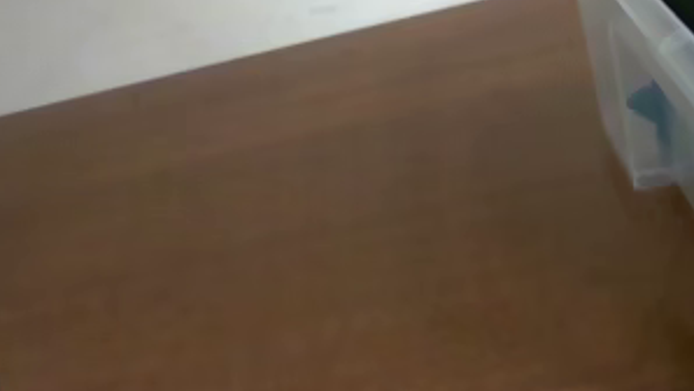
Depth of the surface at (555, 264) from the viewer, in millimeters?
About 349 mm
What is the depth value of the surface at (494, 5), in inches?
About 23.5 in
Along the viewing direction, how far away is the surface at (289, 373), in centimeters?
About 34.0 cm
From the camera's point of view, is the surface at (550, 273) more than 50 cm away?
Nope
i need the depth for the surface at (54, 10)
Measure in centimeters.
About 62.0 cm
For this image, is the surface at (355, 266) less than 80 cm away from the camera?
Yep
